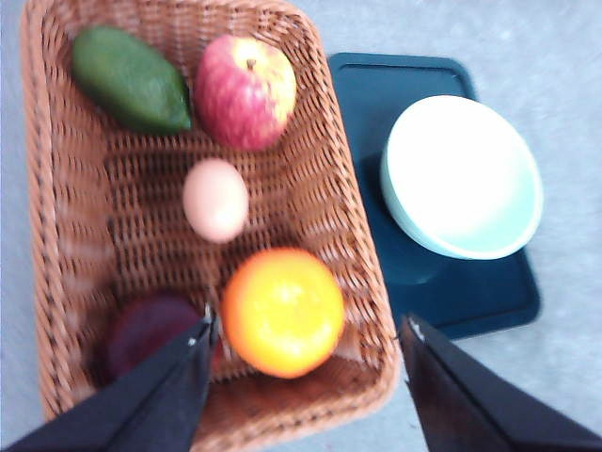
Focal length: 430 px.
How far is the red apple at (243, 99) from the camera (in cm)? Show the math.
Physical size ~ 7.4 cm
Endpoints: (237, 147), (252, 39)
Apparent size = sqrt((252 - 237)**2 + (147 - 39)**2) = 109 px
Depth = focal length * physical size / apparent size = 430 * 7.4 / 109 = 29.2 cm
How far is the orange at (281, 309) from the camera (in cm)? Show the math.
Physical size ~ 7.7 cm
Endpoints: (239, 267), (328, 356)
Apparent size = sqrt((328 - 239)**2 + (356 - 267)**2) = 126 px
Depth = focal length * physical size / apparent size = 430 * 7.7 / 126 = 26.3 cm
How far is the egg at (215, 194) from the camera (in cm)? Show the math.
Physical size ~ 5.8 cm
Endpoints: (215, 158), (215, 242)
Apparent size = 242 - 158 = 84 px
Depth = focal length * physical size / apparent size = 430 * 5.8 / 84 = 29.7 cm
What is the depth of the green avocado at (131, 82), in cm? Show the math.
Physical size ~ 5.2 cm
Endpoints: (108, 112), (157, 52)
Apparent size = sqrt((157 - 108)**2 + (112 - 52)**2) = 77 px
Depth = focal length * physical size / apparent size = 430 * 5.2 / 77 = 29.0 cm
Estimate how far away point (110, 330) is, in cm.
23.3
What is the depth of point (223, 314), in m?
0.264
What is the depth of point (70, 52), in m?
0.280
